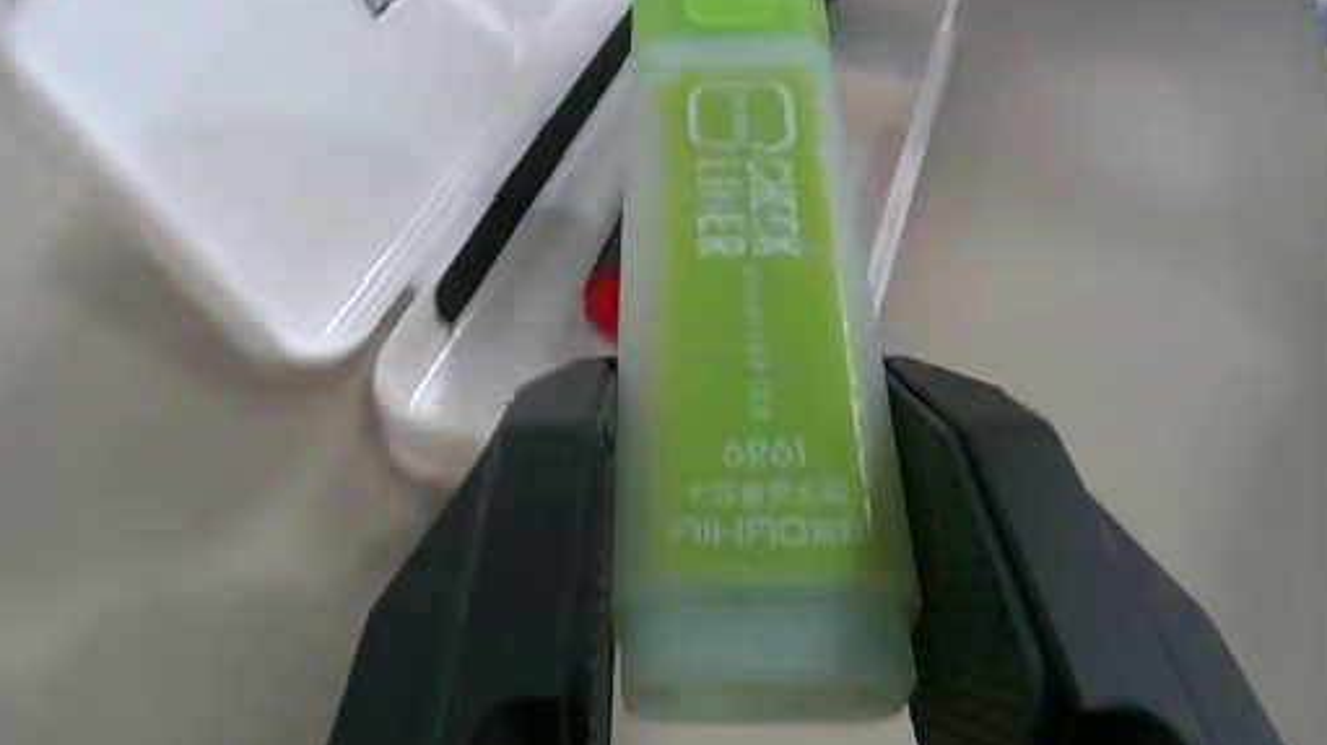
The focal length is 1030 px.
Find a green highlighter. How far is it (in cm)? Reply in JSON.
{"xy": [764, 600], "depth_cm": 7.8}
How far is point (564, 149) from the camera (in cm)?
24.0
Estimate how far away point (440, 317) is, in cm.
20.7
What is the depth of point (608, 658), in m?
0.07
